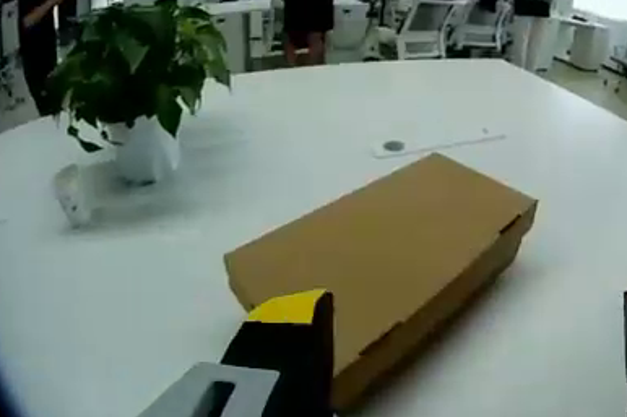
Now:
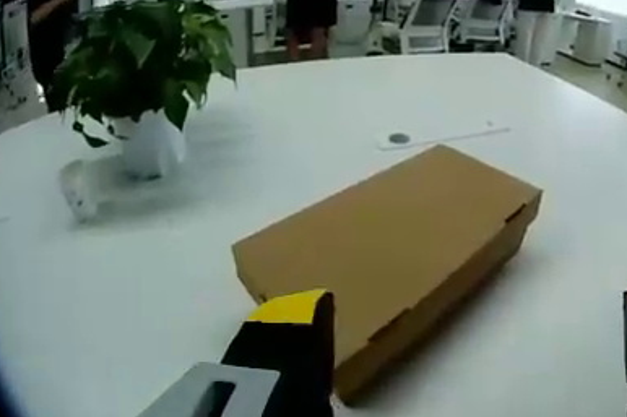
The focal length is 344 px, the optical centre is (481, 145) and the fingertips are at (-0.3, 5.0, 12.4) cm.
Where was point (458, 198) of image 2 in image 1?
[452, 209]
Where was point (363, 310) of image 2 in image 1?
[355, 323]
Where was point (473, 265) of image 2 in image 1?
[468, 276]
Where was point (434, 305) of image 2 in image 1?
[429, 317]
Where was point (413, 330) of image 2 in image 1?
[405, 343]
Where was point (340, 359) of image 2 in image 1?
[337, 365]
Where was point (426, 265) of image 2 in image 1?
[419, 277]
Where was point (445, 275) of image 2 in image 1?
[441, 285]
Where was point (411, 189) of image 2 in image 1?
[405, 198]
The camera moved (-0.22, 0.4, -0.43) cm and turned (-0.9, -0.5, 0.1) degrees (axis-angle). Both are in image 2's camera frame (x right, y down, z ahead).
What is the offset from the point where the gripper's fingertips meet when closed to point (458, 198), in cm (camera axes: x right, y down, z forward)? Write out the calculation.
Same point in image 1: (452, 209)
Lens distortion: small
With the camera's turn undone = (452, 209) rotated by (0.9, 0.5, -0.1) degrees = (455, 203)
Parallax in y = 203 - 198 = 5 px, too small to triangulate
Depth by eye ≈ 35.9 cm
Right of the camera = (x - centre x) × depth / focal length = (458 - 481) × 35.9 / 344 = -2.4 cm
Down from the camera = (y - centre y) × depth / focal length = (198 - 145) × 35.9 / 344 = 5.5 cm
From the fingertips = (right, down, depth) - fingertips = (-2.4, 5.5, 35.9) - (-0.3, 5.0, 12.4) = (-2.1, 0.5, 23.5) cm
If I closed now, would that point be between the fingertips? no
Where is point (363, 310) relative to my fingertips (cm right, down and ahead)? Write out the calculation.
Same point in image 1: (355, 323)
Lens distortion: too large to triangulate
Depth by eye ≈ 22.0 cm
Right of the camera ≈ -8.7 cm
Down from the camera ≈ 12.1 cm
From the fingertips = (right, down, depth) - fingertips = (-8.7, 12.1, 22.0) - (-0.3, 5.0, 12.4) = (-8.4, 7.1, 9.6) cm
If I closed now, would that point be between the fingertips? no
